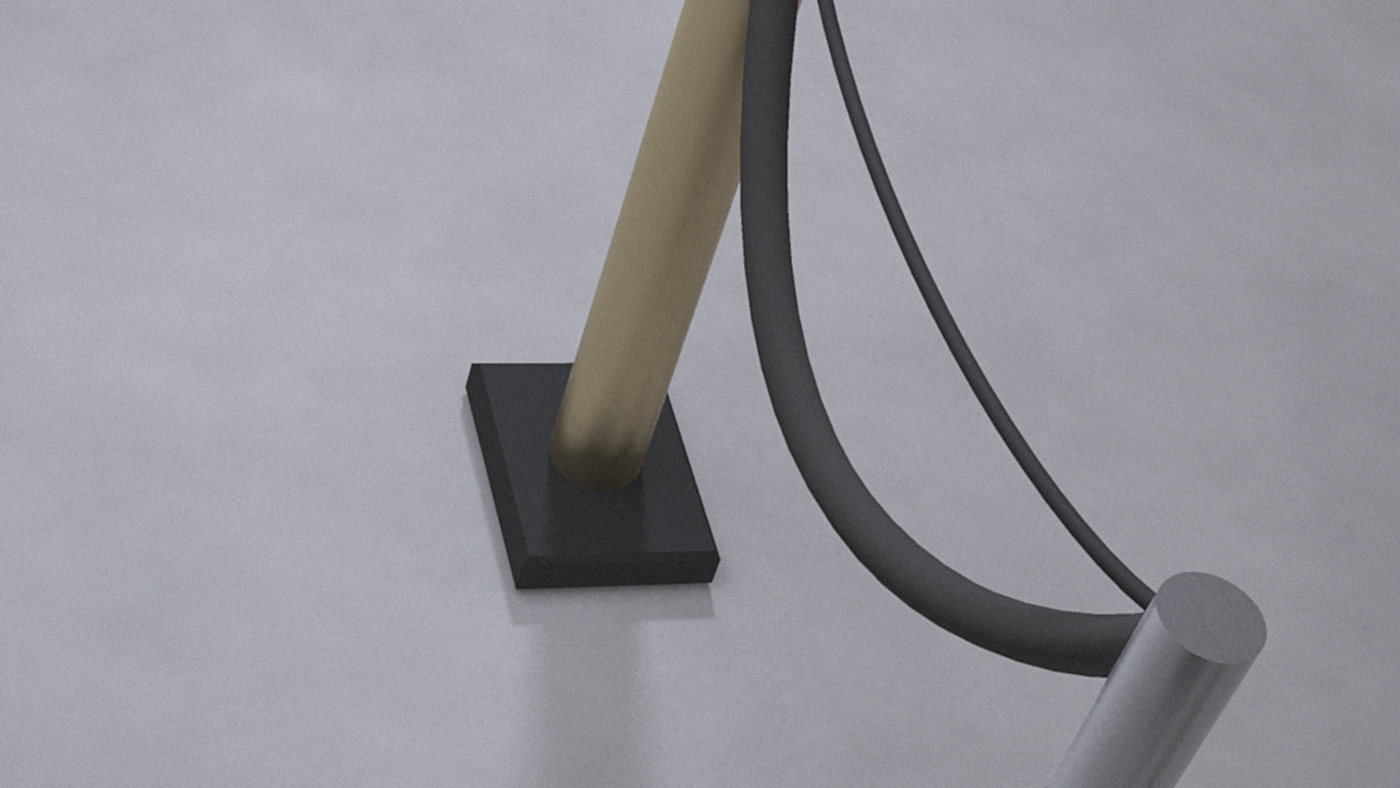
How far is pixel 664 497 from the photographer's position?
2.630ft

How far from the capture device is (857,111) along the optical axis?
0.614 meters

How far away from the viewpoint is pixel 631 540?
2.579 ft

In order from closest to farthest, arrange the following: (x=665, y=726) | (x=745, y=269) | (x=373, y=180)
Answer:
(x=745, y=269), (x=665, y=726), (x=373, y=180)

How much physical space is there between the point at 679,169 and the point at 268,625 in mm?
178

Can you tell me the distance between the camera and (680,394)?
85.7cm

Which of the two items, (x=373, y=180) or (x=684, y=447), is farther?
(x=373, y=180)

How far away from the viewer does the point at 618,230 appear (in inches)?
29.03

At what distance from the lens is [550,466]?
79.9cm

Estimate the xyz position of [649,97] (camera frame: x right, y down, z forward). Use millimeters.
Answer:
(-18, -109, 961)

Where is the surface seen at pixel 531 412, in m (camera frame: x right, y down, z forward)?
(-0.052, 0.006, 0.813)

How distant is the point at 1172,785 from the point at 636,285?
29.0 centimetres

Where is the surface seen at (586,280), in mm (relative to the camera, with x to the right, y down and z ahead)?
(-38, -38, 884)

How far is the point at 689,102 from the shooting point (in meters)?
0.694

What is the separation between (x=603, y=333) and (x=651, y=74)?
23.7 centimetres

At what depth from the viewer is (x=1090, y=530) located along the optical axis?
51.1 cm

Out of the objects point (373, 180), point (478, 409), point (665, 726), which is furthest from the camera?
point (373, 180)

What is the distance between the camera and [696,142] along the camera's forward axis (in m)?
0.701

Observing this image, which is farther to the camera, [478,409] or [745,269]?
[478,409]

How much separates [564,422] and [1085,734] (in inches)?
12.69

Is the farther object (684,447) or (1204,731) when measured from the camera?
(684,447)

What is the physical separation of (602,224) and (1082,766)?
0.445 metres

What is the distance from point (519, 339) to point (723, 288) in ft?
0.266
